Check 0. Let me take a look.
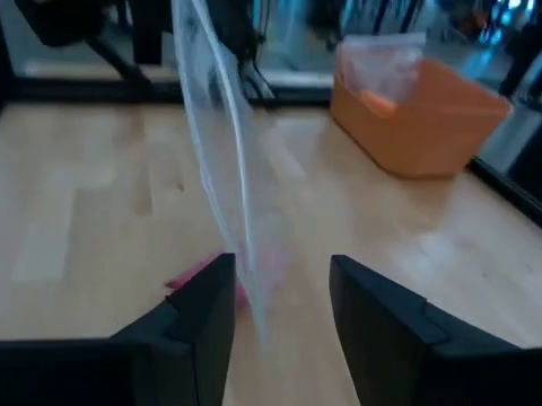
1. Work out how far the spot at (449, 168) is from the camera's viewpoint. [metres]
0.579
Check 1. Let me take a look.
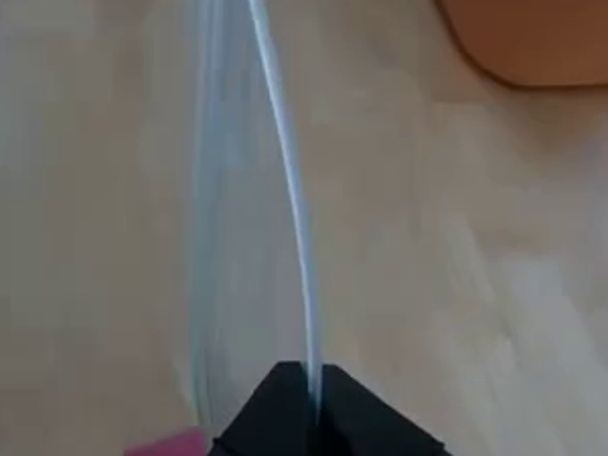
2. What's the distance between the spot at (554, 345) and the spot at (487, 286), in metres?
0.044
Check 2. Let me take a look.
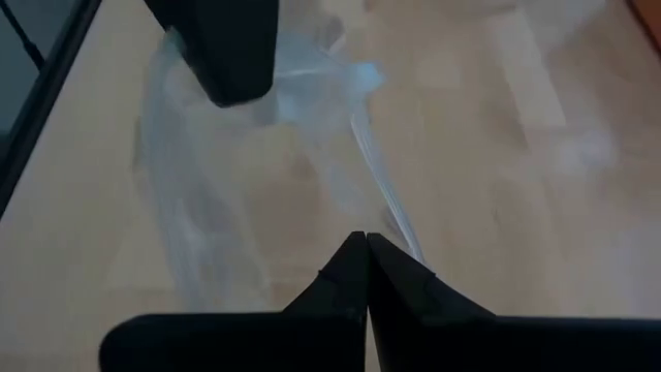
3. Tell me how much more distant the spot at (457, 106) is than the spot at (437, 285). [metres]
0.217
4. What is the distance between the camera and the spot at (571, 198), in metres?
0.254
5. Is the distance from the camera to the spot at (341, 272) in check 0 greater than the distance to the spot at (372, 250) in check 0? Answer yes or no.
no
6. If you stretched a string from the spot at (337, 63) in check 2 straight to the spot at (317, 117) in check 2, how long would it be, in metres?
0.062
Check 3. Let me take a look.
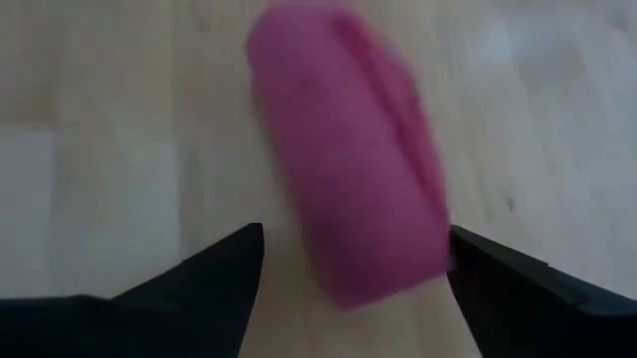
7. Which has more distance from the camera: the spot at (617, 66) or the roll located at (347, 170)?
spot at (617, 66)
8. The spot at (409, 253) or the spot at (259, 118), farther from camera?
spot at (259, 118)
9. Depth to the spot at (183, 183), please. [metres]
0.126
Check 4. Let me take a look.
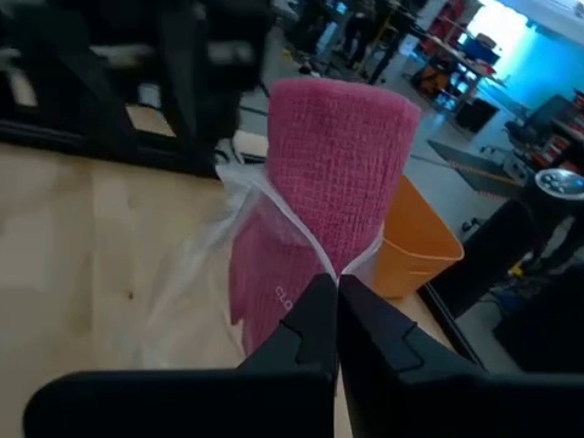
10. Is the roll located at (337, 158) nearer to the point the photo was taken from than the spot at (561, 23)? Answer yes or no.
yes
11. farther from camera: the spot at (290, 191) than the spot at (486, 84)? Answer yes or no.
no
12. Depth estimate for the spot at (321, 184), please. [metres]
0.117
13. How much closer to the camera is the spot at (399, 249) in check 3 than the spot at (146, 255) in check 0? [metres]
0.268
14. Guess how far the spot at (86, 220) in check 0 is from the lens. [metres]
0.388
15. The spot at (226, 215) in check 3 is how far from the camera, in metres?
0.126
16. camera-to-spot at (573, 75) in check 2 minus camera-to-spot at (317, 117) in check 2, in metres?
0.044
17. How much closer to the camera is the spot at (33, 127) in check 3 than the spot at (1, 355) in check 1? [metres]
0.130
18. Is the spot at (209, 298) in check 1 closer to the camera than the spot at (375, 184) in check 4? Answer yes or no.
no
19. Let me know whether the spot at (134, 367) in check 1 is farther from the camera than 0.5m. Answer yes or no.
no
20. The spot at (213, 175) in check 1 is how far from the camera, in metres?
0.320
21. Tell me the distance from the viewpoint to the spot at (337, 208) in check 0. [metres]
0.483
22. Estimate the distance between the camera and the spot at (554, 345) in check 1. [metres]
0.341
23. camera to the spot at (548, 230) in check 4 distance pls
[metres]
0.995
